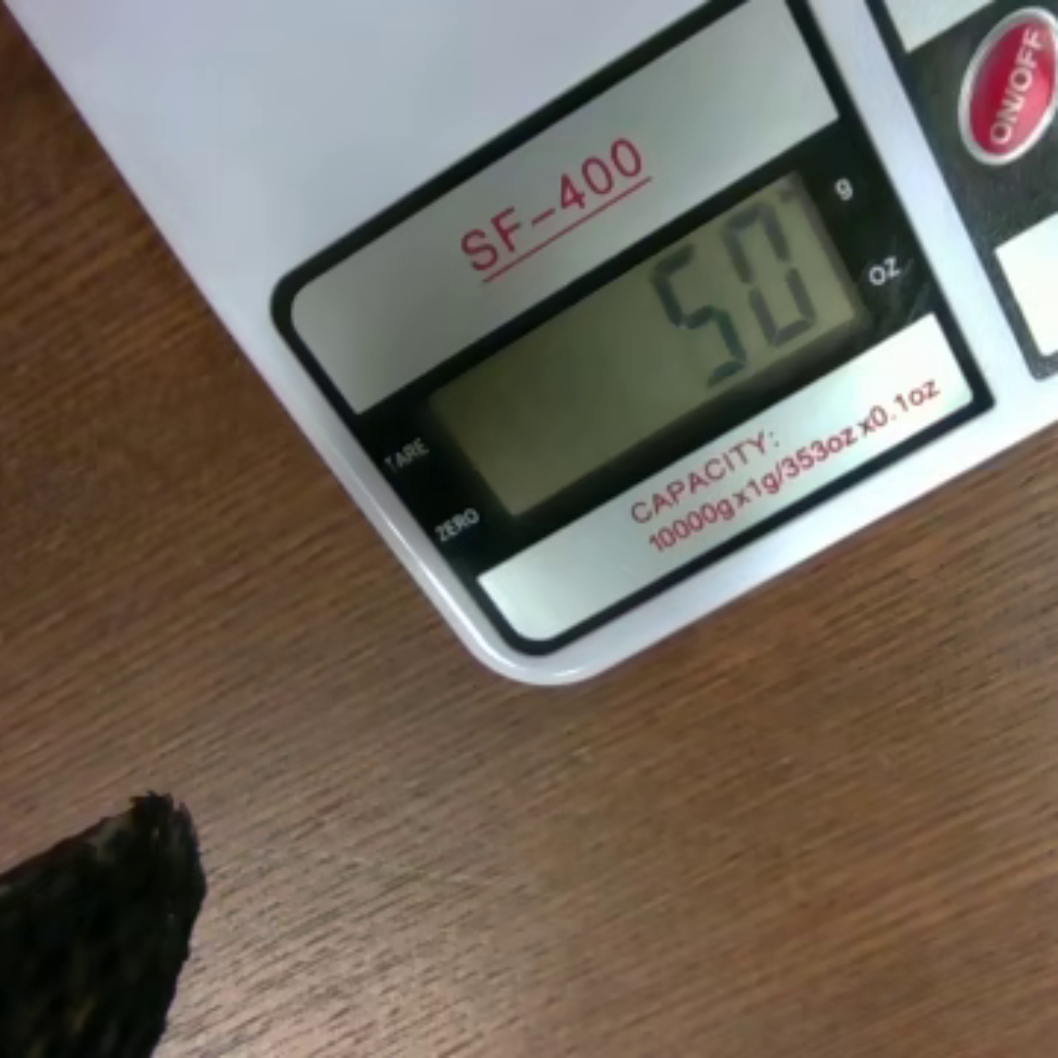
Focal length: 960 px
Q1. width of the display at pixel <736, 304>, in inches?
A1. 0.7 inches.

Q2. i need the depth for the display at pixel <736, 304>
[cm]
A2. 11.1 centimeters.

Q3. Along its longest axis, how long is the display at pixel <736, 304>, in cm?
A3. 4.9 centimeters.

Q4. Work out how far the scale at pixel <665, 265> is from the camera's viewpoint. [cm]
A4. 10.9 centimeters.

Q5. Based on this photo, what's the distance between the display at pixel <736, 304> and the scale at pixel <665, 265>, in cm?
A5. 0.9 centimeters.

